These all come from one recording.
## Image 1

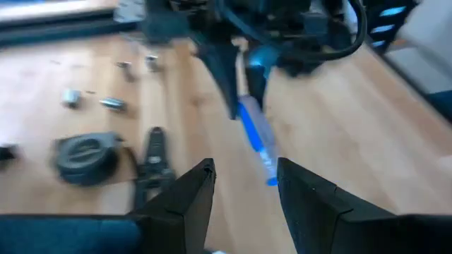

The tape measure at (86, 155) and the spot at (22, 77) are 0.246 m apart.
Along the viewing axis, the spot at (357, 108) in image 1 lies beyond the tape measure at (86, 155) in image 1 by 0.081 m.
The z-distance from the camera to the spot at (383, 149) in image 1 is 0.282 m.
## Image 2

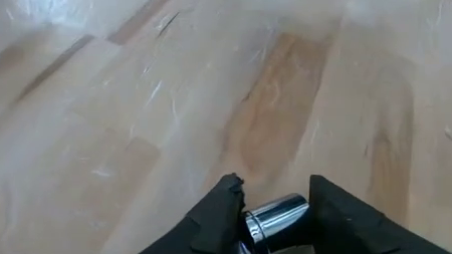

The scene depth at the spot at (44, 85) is 0.110 m.
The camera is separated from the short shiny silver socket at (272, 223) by 0.077 m.
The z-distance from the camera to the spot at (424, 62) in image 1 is 1.608 m.
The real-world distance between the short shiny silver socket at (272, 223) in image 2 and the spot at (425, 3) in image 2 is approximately 0.126 m.
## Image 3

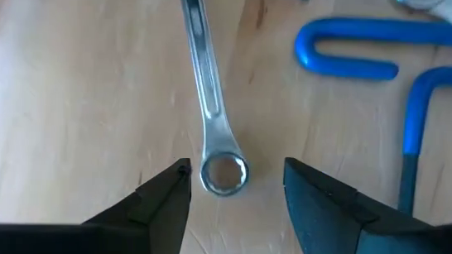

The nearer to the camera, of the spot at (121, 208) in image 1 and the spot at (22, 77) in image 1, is the spot at (121, 208) in image 1.
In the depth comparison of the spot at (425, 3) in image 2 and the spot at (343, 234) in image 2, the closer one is the spot at (343, 234) in image 2.
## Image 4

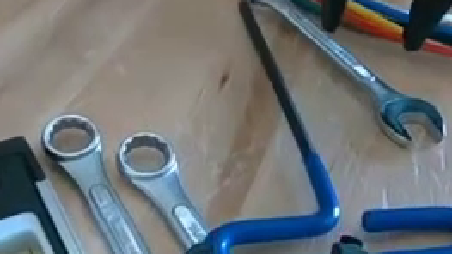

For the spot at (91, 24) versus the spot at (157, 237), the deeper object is the spot at (91, 24).
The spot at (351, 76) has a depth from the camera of 0.268 m.
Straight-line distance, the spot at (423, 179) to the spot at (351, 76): 0.066 m.
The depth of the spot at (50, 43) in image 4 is 0.273 m.
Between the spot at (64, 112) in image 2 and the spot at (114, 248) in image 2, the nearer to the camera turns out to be the spot at (114, 248) in image 2.
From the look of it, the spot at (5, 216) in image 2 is 0.085 m from the camera.
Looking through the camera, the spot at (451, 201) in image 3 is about 0.121 m away.
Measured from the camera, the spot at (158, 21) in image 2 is 0.129 m away.
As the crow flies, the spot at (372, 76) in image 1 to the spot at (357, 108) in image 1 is 0.084 m.
